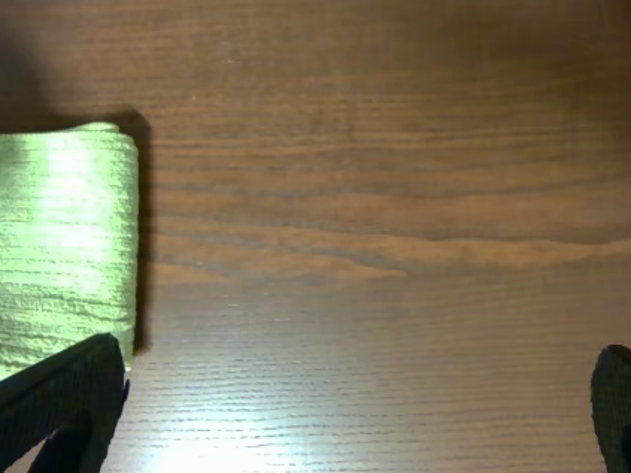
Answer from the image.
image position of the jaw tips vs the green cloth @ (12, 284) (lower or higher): lower
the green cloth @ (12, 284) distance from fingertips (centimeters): 26.8
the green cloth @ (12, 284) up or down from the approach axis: down
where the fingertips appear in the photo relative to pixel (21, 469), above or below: above
